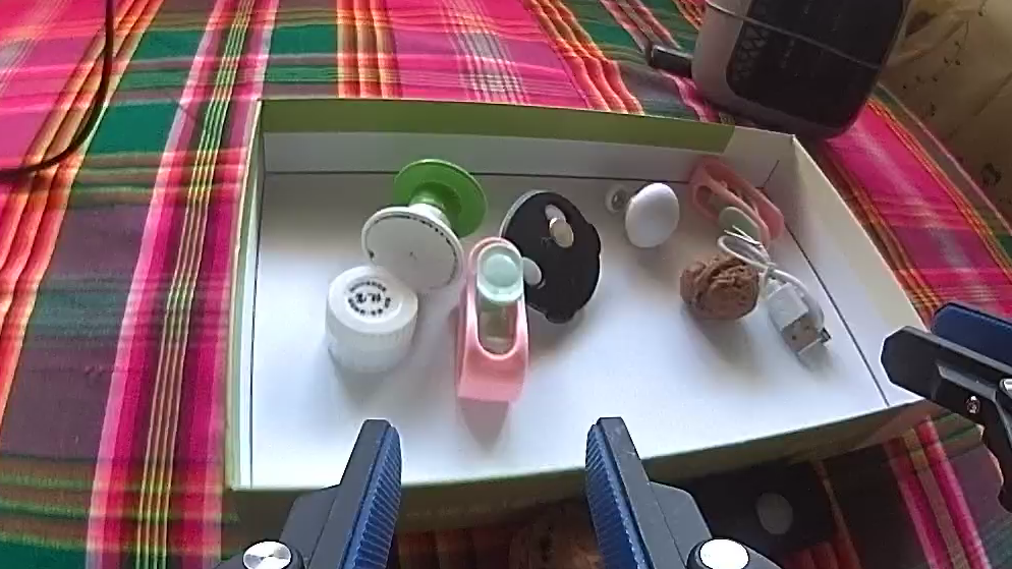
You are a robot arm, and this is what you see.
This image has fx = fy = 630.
Moving the black disc horizontally to reach the walnut: right or left? Answer: right
To reach the green-and-white spool, which is stationary, would the grey fan heater move closer to the camera or farther from the camera? Answer: closer
Image-space vertical direction needed to move the white ball onto the white jar: up or down? Answer: down
